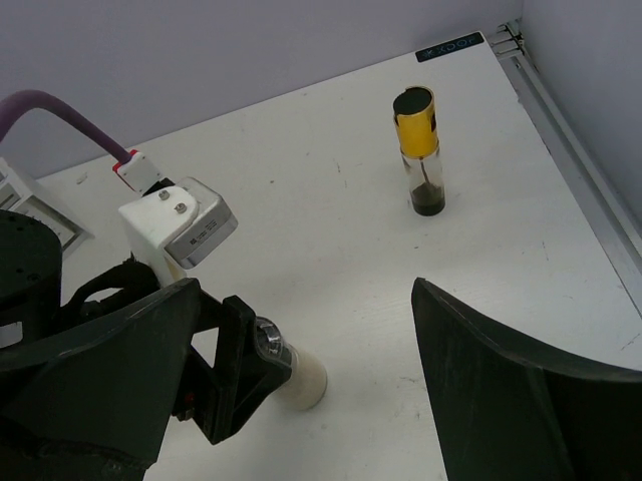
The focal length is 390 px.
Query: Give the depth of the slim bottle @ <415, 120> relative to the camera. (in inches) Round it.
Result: Looks like 15 in.
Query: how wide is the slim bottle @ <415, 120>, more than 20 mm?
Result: yes
